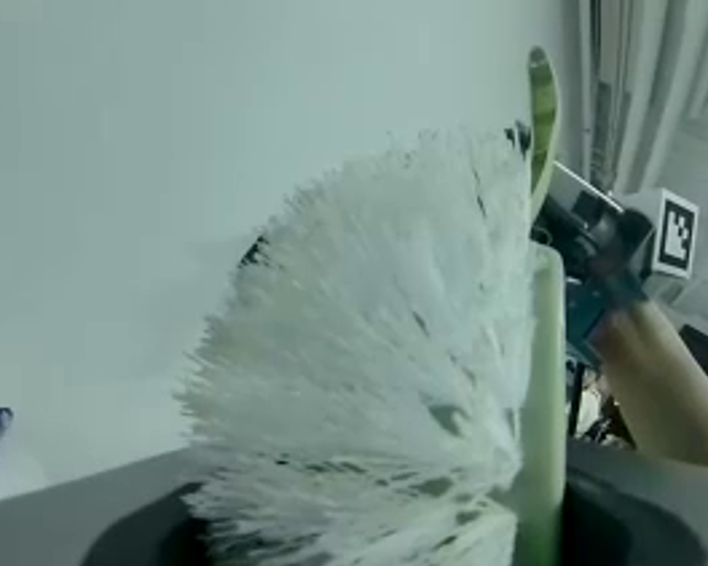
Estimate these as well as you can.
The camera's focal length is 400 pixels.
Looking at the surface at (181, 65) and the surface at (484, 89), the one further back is the surface at (484, 89).
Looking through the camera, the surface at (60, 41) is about 0.413 m away.
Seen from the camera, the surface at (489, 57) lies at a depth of 1.056 m.
